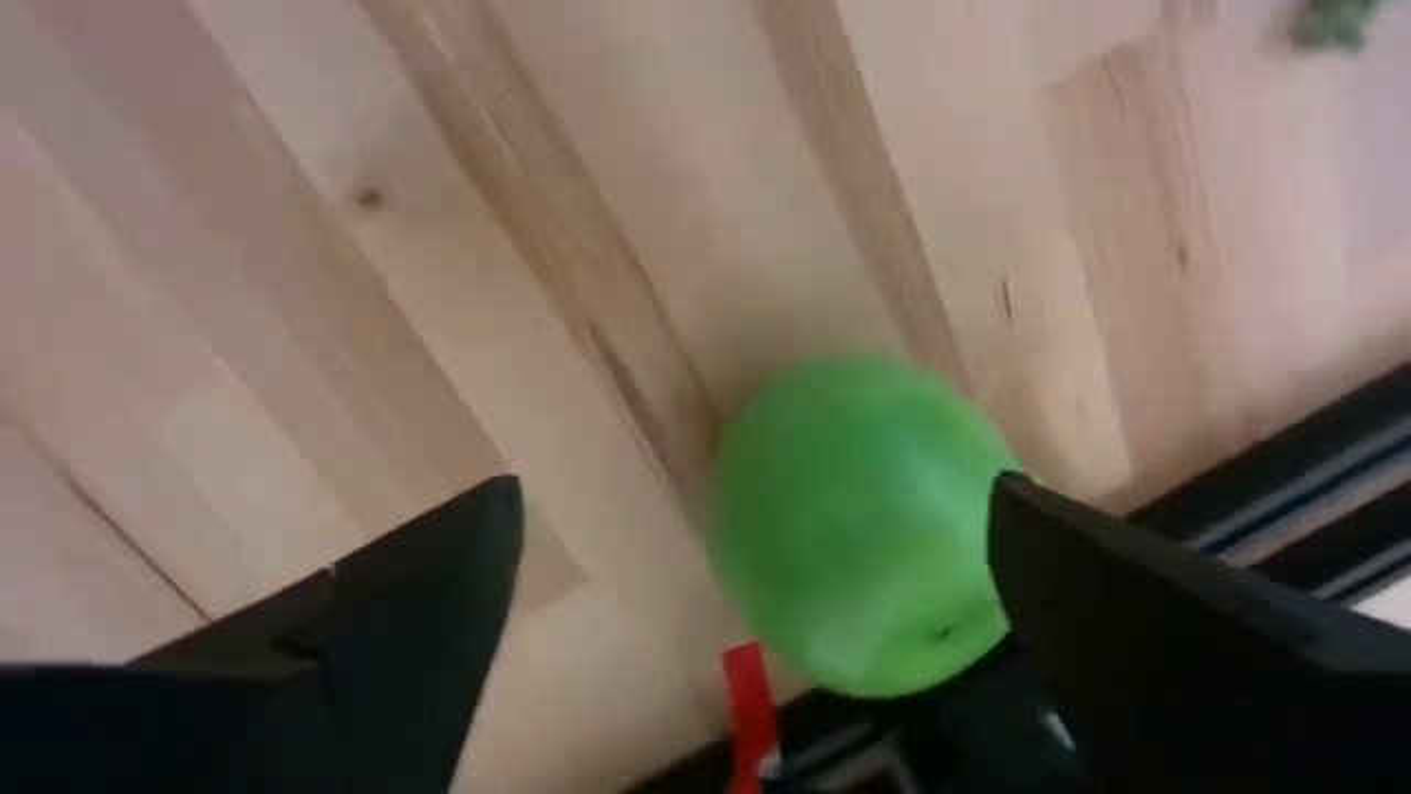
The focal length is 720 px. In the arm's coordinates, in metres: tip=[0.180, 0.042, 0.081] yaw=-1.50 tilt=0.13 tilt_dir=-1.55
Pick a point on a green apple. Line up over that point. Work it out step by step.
Green apple: pixel (805, 462)
Spot straight below the gripper: (695, 344)
Error right in the image ≈ 0.021 m
Error up in the image ≈ -0.017 m
Image right, in the arm's axes = (cos(yaw), sin(yaw)) = (cos(-1.50), sin(-1.50)) = (0.071, -0.997)
Image up, in the arm's axes = (-sin(yaw), cos(yaw)) = (0.997, 0.071)
Move = error right × image right + error up × image up = 0.021 × (0.071, -0.997) + (-0.017) × (0.997, 0.071) = (-0.015, -0.022) m
Goal = tip + move = (0.180, 0.042) + (-0.015, -0.022) = (0.165, 0.020) m
Length of the move = √((-0.015)² + (-0.022)²) = 0.027 m
Lined up to begin with (within 0.02 m)? 0.027 ≥ 0.02, so no
